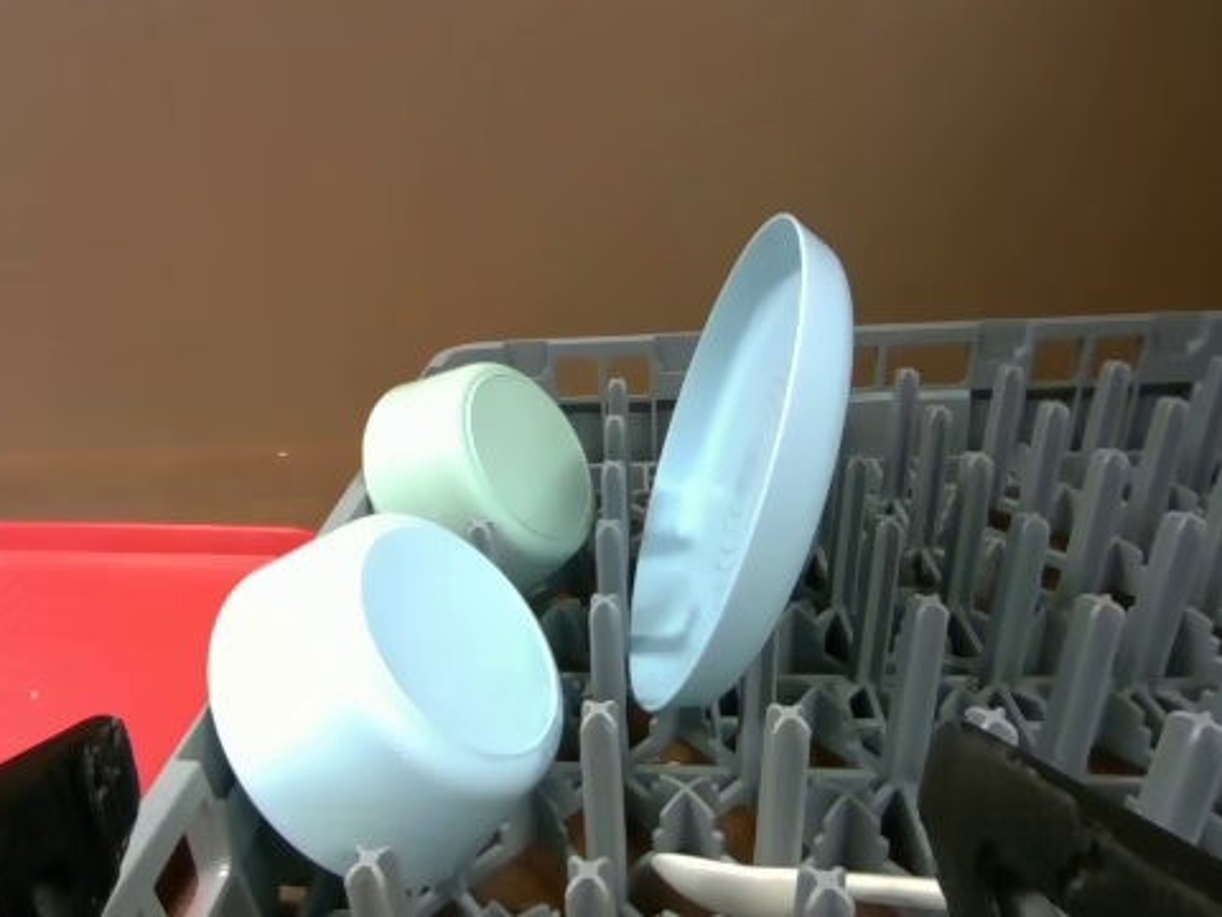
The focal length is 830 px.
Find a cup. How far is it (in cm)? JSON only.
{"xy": [388, 709], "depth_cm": 22.1}
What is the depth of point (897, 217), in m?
0.553
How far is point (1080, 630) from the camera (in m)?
0.275
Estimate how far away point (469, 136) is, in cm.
56.1
